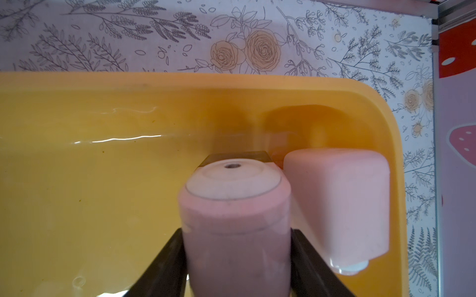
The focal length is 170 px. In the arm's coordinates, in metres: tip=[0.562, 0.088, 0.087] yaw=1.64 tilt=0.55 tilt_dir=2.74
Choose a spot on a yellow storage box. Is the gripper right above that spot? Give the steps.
Yellow storage box: at (386, 107)
Where the gripper would land: (216, 203)
Offset right in the picture ≈ 0.107 m
Offset up in the picture ≈ 0.077 m
Picture right, in the arm's axes = (cos(yaw), sin(yaw)) = (cos(1.64), sin(1.64)) = (-0.069, 0.998)
Picture up, in the arm's axes = (-sin(yaw), cos(yaw)) = (-0.998, -0.069)
Move = offset right · picture right + offset up · picture up = 0.107 · (-0.069, 0.998) + 0.077 · (-0.998, -0.069) = (-0.084, 0.101) m
Target = tip + move = (0.562, 0.088) + (-0.084, 0.101) = (0.478, 0.189) m
Distance to move = √((-0.084)² + 0.101²) = 0.131 m
Lined up (within 0.02 m)? 0.131 ≥ 0.02, so no
